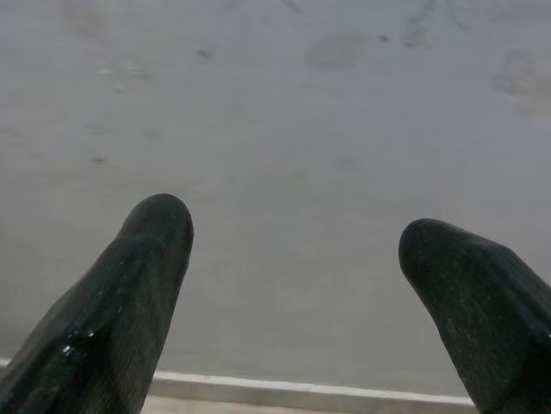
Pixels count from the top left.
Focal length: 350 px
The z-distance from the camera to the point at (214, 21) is 43.6 centimeters.
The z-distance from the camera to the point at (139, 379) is 7.0 centimeters.
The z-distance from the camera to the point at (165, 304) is 8.2 centimeters.
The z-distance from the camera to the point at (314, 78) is 46.5 centimeters.
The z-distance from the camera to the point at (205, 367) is 82.1 centimeters.
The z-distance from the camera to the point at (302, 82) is 46.8 centimeters.
